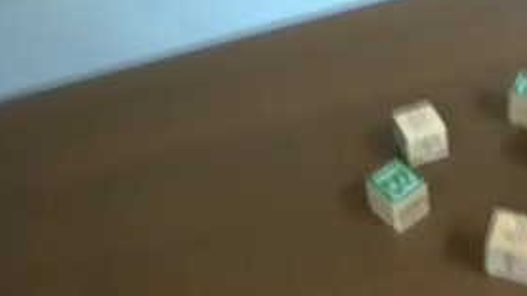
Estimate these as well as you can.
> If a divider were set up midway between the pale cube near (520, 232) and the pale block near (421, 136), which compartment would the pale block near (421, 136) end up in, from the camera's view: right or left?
left
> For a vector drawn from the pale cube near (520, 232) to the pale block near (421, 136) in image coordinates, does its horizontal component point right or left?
left
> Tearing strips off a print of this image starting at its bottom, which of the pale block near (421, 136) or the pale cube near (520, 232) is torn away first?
the pale cube
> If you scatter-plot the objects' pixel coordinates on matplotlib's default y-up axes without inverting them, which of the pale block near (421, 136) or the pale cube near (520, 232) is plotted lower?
the pale block
